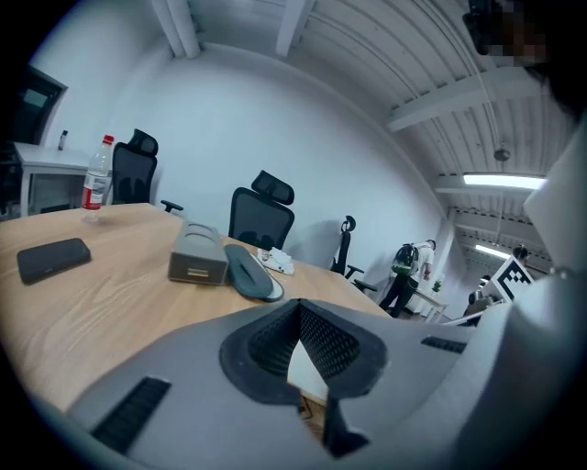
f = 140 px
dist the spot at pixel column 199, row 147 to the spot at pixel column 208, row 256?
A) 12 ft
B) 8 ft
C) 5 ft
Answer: C)
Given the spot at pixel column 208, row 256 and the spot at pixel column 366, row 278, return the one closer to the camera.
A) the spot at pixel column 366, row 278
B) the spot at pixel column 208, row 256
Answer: B)
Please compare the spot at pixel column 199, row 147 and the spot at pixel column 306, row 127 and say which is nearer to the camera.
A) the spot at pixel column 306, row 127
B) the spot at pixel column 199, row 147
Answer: B)
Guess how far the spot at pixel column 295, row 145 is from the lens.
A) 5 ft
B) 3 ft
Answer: A)
